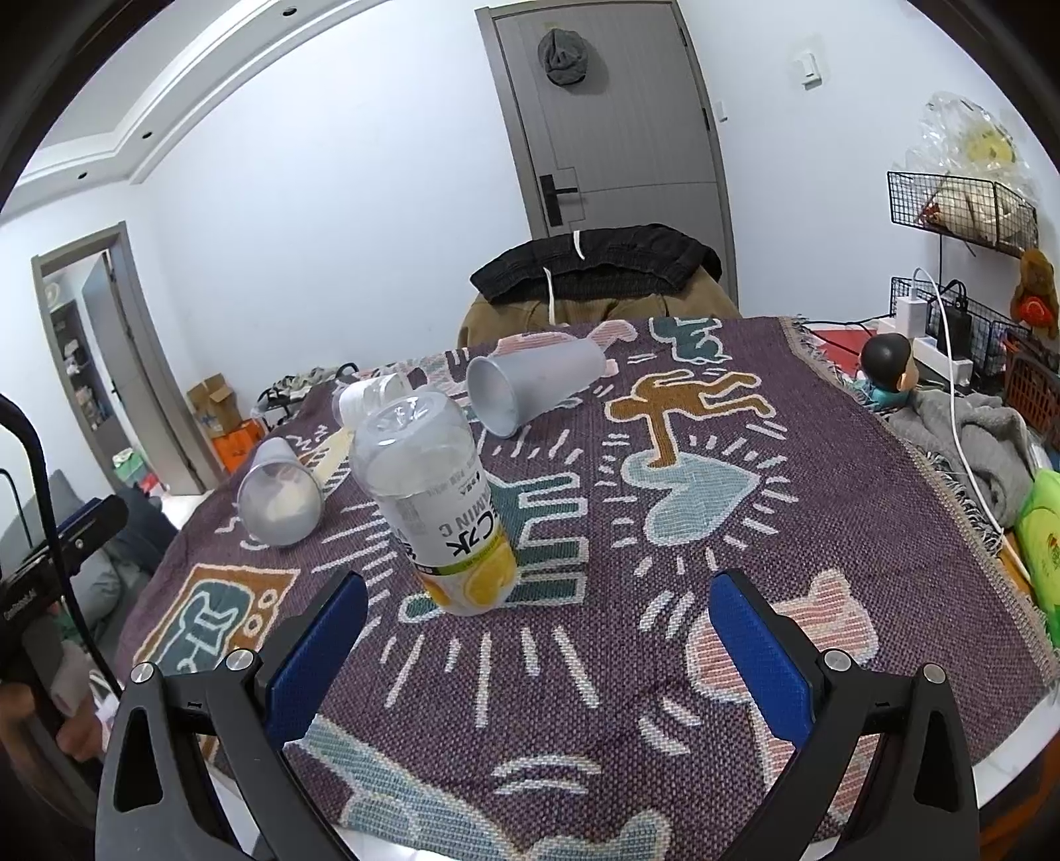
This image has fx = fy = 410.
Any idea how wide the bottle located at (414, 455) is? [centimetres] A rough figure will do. It's about 5 cm across.
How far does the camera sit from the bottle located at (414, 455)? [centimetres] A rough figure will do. It's roughly 18 cm from the lens.
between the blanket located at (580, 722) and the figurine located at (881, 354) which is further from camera The figurine is further away.
